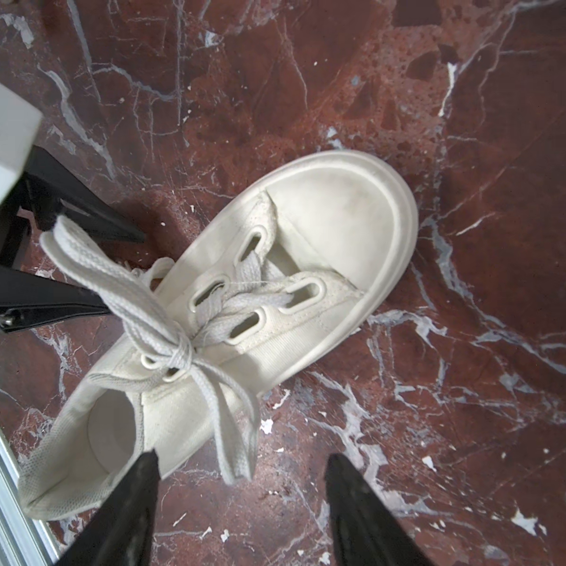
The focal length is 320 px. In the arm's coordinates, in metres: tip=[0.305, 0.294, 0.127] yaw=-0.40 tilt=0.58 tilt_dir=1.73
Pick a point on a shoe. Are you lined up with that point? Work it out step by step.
Shoe: pixel (298, 258)
Going straight down, the gripper lands at: (295, 372)
Error right in the picture ≈ 0.010 m
Error up in the picture ≈ 0.063 m
Picture right, in the arm's axes = (cos(yaw), sin(yaw)) = (cos(-0.40), sin(-0.40)) = (0.921, -0.389)
Picture up, in the arm's axes = (-sin(yaw), cos(yaw)) = (0.389, 0.921)
Move = error right × picture right + error up × picture up = 0.010 × (0.921, -0.389) + 0.063 × (0.389, 0.921) = (0.034, 0.054) m
New position = tip + move = (0.305, 0.294) + (0.034, 0.054) = (0.339, 0.348) m
Distance to move = √(0.034² + 0.054²) = 0.064 m
Lined up (within 0.02 m)? 0.064 ≥ 0.02, so no
